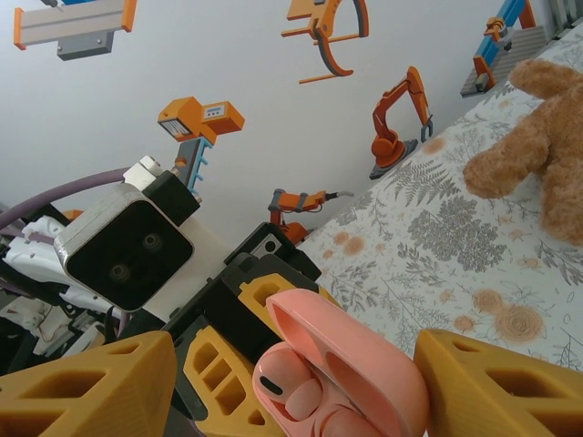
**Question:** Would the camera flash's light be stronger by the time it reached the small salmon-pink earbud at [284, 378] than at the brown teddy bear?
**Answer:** yes

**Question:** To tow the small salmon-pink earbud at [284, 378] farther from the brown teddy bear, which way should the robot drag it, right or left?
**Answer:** left

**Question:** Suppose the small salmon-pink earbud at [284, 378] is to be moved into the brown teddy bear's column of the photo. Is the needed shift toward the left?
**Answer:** no

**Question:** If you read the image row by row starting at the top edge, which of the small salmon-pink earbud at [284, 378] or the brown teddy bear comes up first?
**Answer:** the brown teddy bear

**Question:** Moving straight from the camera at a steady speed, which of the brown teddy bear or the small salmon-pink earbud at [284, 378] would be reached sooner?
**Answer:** the small salmon-pink earbud

